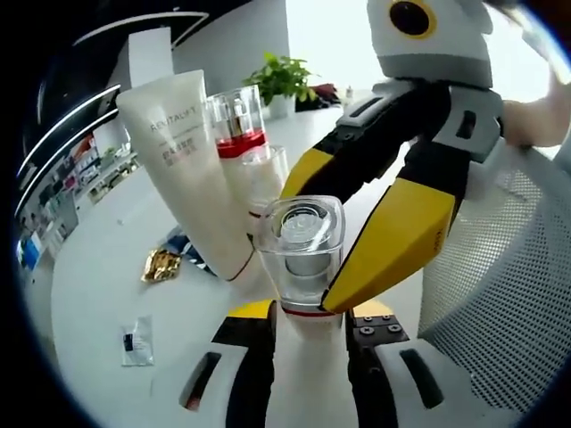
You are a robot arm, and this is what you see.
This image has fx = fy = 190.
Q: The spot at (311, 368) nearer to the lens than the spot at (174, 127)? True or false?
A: false
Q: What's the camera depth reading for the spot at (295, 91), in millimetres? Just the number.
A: 770
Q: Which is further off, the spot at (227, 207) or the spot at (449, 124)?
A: spot at (227, 207)
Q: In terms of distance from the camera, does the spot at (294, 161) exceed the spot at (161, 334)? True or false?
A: true
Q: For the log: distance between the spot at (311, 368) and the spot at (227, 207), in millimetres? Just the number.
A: 138
